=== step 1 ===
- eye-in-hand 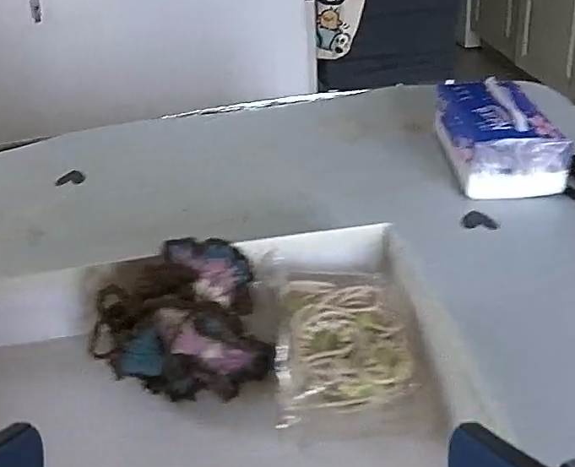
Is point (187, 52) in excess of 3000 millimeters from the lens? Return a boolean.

False

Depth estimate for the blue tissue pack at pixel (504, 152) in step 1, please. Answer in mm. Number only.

466

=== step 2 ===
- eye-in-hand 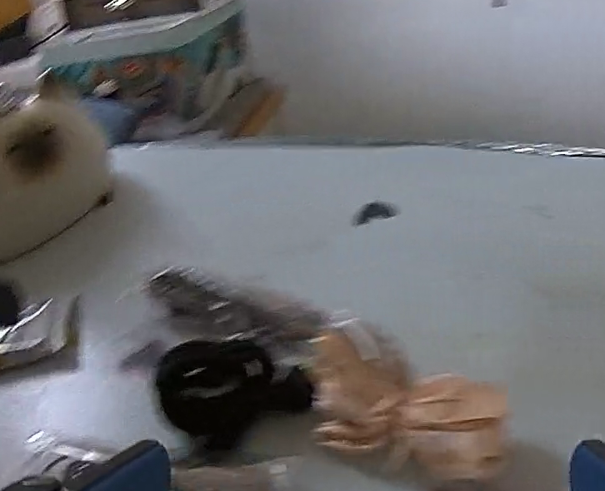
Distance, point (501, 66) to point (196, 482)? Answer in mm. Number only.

1180

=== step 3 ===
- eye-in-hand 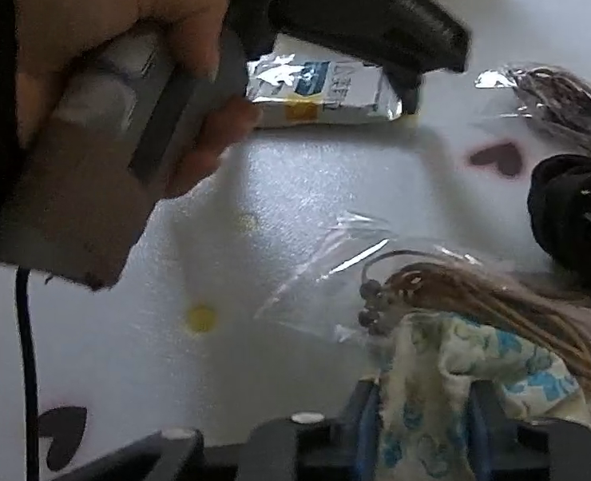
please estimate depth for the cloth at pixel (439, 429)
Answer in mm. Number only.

121

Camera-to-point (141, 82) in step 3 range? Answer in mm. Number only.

170

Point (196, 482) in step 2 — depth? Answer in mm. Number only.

265

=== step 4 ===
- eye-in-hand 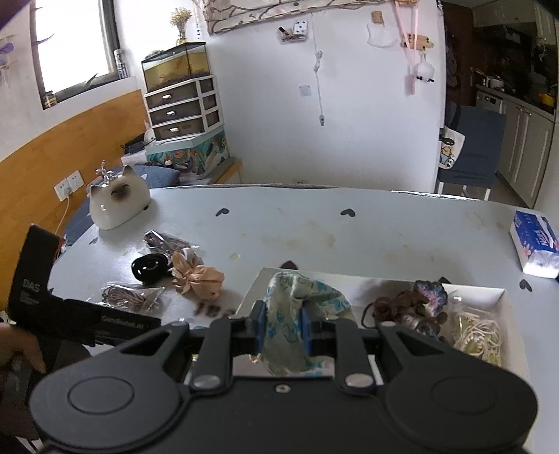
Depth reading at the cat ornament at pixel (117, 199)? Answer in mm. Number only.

536

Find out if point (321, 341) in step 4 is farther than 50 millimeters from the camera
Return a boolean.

True

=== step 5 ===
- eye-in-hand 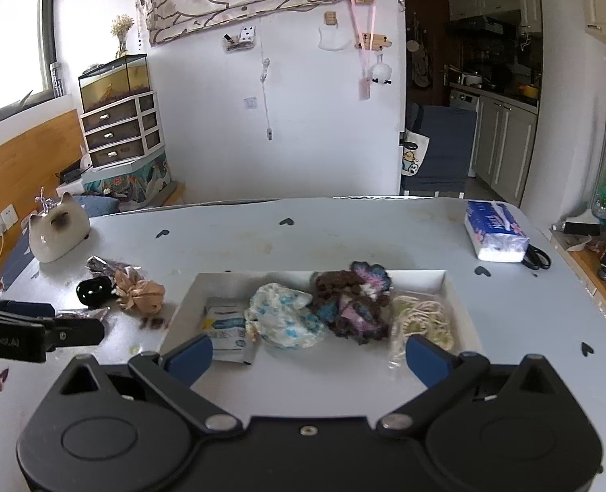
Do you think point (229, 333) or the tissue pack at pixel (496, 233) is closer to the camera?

point (229, 333)

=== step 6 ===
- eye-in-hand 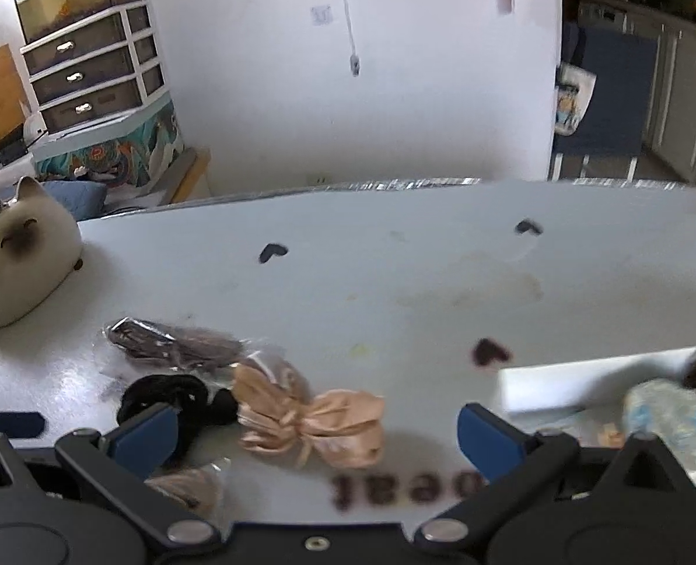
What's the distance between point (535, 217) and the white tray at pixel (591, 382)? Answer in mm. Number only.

240

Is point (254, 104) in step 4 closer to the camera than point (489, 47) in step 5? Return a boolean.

True

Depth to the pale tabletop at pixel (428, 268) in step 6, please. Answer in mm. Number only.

384

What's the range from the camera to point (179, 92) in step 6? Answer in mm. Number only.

1156

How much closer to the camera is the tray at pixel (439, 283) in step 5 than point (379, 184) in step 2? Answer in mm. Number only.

149

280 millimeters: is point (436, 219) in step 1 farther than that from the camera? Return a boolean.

True

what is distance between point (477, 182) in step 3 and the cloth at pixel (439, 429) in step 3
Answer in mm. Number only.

177

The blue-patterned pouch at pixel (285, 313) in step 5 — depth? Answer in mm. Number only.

309

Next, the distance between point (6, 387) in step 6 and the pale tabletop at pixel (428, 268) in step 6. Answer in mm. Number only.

418

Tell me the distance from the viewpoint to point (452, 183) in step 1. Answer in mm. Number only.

511

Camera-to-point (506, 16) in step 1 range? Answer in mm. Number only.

2462

